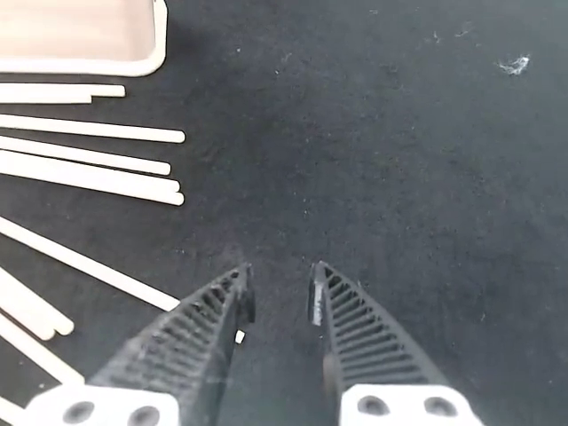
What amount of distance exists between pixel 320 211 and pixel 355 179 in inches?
1.08

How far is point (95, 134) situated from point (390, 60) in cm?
17.5

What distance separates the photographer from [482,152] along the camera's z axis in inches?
9.07

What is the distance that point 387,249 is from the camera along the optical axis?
20.7 cm

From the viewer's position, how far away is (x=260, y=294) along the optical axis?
7.54 inches

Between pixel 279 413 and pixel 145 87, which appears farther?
pixel 145 87

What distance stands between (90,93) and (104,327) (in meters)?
0.121

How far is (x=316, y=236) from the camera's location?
205mm

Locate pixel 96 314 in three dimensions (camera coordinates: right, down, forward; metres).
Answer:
(-0.082, 0.048, 0.181)

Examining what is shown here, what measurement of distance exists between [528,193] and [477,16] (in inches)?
5.15

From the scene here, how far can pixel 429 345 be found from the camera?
19.2 cm

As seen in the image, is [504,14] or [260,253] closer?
[260,253]

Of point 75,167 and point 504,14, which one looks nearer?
point 75,167

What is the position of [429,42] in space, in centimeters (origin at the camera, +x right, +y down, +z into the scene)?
(9.6, -10.5, 25.8)

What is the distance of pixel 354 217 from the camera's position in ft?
0.681

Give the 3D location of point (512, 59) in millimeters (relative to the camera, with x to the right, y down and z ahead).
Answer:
(152, -96, 263)

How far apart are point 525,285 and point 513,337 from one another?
0.028 m

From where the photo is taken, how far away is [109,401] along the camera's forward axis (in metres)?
0.075

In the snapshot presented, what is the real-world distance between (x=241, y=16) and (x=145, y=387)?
8.92 inches

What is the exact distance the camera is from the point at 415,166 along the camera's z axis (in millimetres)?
222

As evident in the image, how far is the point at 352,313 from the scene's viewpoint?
10.5 cm
